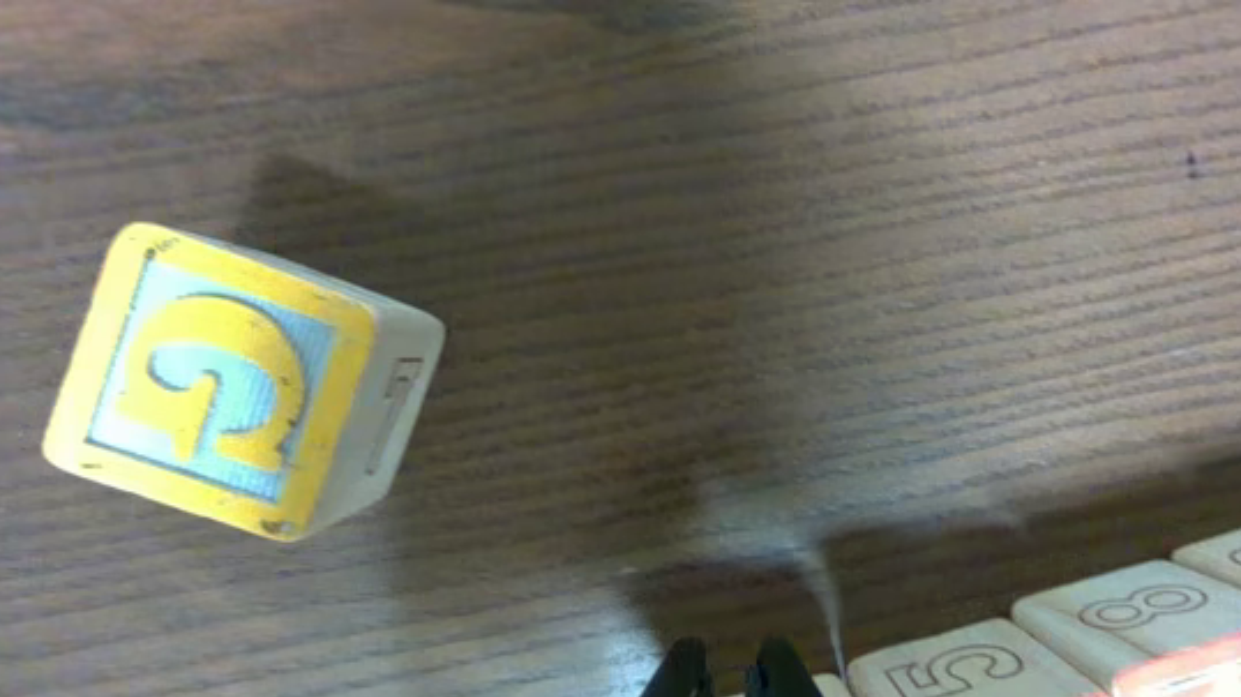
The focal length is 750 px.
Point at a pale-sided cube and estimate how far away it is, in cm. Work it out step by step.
Location: (250, 368)
Edges: (202, 513), (286, 261)
Span in pixels = sqrt((286 - 202)^2 + (513 - 261)^2) = 266 px
Physical span: about 3.1 cm
Distance from the camera = focal length * physical span / span in pixels = 750 * 3.1 / 266 = 8.7 cm
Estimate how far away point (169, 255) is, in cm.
8.3
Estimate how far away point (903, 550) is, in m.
0.127
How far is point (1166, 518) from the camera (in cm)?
13.1
